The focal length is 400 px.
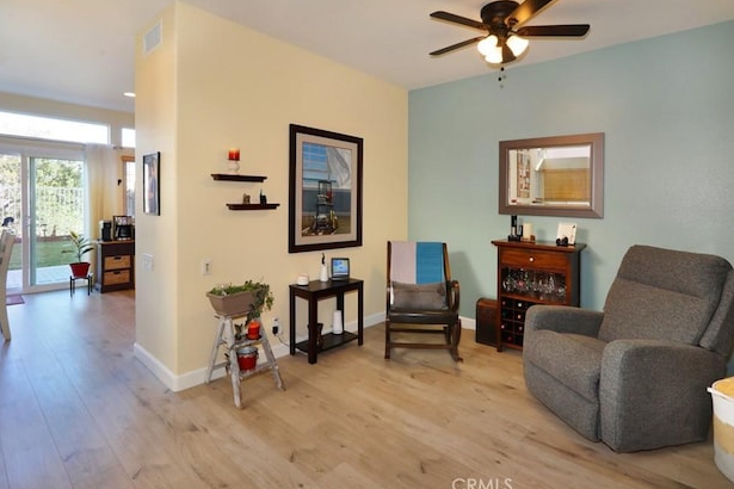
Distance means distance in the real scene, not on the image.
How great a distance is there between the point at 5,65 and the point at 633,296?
616cm

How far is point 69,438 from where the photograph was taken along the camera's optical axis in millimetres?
2288

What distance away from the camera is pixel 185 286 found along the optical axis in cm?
292

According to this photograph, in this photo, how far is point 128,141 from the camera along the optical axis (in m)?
6.51

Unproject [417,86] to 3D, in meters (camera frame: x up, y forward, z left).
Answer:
(1.84, 4.65, -0.58)

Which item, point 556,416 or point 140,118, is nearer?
point 556,416

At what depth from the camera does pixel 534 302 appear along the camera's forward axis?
11.8ft

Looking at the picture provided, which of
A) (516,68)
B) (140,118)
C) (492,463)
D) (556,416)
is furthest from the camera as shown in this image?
(516,68)

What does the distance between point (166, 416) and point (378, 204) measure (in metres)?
2.91

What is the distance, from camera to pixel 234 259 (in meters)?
3.21

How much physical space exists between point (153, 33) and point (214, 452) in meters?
2.96

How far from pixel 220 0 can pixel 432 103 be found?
2.58m

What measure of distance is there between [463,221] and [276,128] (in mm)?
2238

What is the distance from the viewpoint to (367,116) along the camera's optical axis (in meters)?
4.33

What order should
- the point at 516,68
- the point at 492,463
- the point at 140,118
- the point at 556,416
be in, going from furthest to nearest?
the point at 516,68 → the point at 140,118 → the point at 556,416 → the point at 492,463

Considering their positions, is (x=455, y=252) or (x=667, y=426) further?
(x=455, y=252)

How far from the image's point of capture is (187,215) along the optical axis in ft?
9.49

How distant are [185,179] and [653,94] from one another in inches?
147

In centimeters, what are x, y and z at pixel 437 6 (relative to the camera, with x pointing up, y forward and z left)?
(168, 281, -50)

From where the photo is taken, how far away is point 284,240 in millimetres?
3569

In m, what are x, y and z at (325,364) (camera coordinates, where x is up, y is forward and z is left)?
(-1.03, 3.43, 0.36)

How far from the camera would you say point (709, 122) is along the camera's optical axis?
3.05 metres
